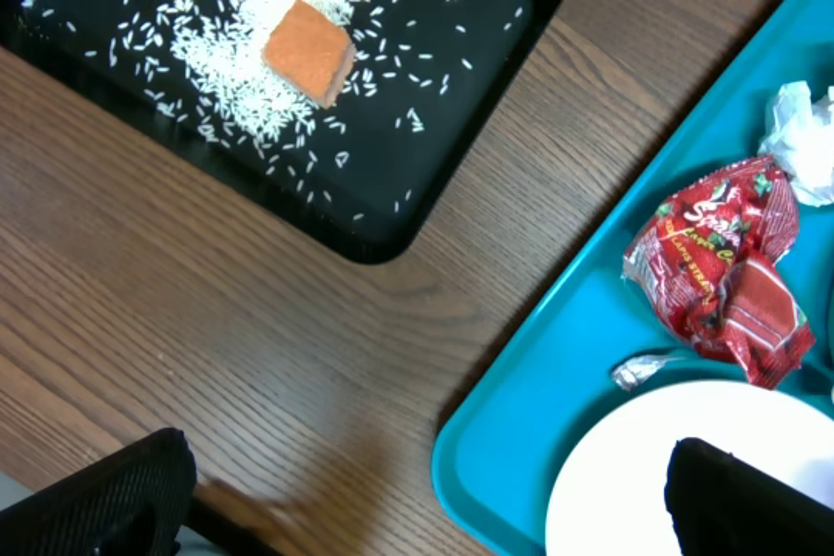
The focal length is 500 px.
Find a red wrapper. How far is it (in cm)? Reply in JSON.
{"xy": [705, 249], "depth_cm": 27.1}
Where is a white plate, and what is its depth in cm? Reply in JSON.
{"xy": [609, 516], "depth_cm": 30.4}
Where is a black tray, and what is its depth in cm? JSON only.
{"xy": [386, 186], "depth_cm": 28.8}
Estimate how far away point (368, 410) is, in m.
0.309
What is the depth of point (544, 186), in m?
0.290
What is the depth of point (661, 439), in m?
0.298
